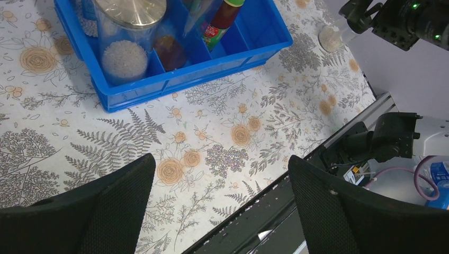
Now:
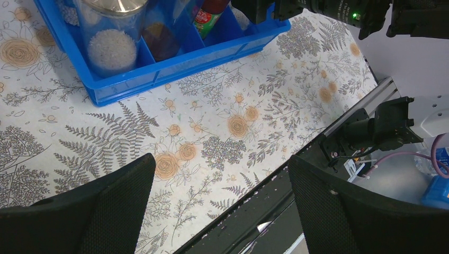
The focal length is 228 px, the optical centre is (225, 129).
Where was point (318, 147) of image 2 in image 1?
[318, 158]
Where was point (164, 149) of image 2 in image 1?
[169, 155]
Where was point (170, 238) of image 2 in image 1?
[173, 243]
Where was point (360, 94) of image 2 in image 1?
[359, 108]
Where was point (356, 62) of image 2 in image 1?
[354, 77]
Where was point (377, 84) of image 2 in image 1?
[375, 99]
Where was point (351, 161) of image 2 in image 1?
[350, 172]
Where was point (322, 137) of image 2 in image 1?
[322, 149]
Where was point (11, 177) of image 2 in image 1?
[24, 177]
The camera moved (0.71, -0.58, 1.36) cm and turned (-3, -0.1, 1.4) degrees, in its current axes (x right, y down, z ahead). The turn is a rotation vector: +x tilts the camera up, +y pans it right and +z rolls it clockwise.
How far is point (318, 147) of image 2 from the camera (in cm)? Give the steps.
In image 1: (318, 158)
Lens distortion: small
Corrected for the turn = (318, 158) rotated by (3, 0.1, -1.4) degrees = (319, 144)
Disparity in y = 144 - 147 = -3 px, too small to triangulate
Estimated depth ≈ 49.1 cm
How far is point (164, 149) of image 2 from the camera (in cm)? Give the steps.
In image 1: (169, 155)
Lens distortion: small
Corrected for the turn = (169, 155) rotated by (3, 0.1, -1.4) degrees = (170, 144)
Disparity in x = 170 - 164 = 6 px, too small to triangulate
Estimated depth ≈ 34.7 cm
